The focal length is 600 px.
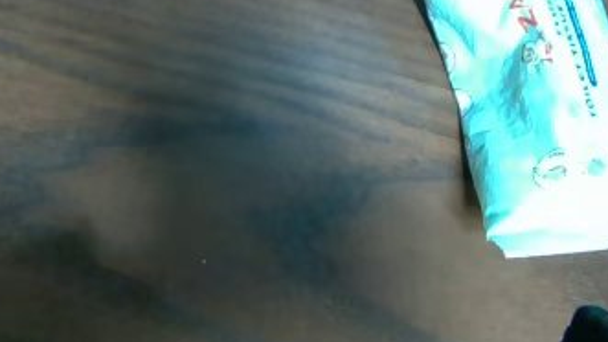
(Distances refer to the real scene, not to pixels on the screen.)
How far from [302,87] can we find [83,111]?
0.07 meters

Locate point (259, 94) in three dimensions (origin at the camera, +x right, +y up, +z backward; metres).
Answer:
(-0.015, 0.026, -0.199)

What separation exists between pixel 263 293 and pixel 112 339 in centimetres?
4.5

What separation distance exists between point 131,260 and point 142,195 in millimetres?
19

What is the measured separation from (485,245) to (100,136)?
0.13 meters

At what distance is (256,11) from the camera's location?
0.21m

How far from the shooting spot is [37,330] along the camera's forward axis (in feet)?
0.53

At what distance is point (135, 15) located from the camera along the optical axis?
0.19 m

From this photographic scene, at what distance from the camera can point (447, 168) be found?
0.700 ft

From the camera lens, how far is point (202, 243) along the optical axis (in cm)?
18.2

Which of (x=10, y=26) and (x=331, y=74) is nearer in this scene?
(x=10, y=26)

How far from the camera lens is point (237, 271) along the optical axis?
18.3 cm

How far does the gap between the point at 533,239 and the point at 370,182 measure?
53 mm

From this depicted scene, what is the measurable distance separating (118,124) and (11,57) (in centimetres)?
3.9

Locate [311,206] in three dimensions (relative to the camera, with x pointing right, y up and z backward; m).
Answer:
(0.002, -0.011, -0.195)

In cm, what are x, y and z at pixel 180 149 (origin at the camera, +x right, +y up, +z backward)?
(-3.9, 0.7, -18.7)

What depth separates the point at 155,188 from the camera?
182mm

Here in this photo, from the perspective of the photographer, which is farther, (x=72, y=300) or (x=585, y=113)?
(x=585, y=113)

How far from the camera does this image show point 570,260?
21.9 centimetres

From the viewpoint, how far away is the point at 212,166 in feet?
0.62
